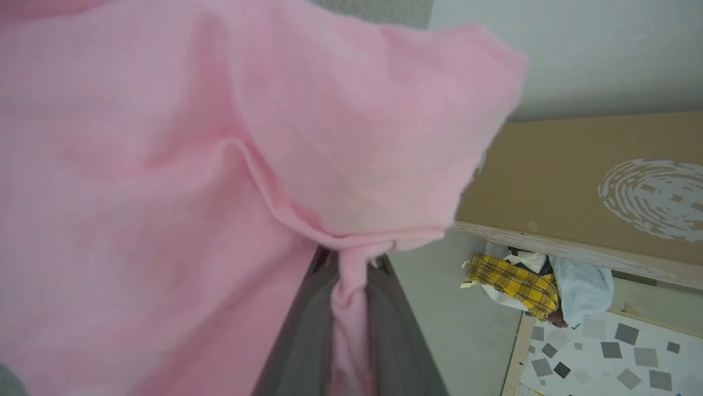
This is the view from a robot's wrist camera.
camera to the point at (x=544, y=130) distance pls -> 54.1 centimetres
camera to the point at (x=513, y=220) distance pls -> 55.0 centimetres
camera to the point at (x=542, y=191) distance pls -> 51.4 centimetres
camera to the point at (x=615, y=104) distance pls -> 49.4 centimetres
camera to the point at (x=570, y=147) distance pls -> 49.2 centimetres
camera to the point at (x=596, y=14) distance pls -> 35.3 centimetres
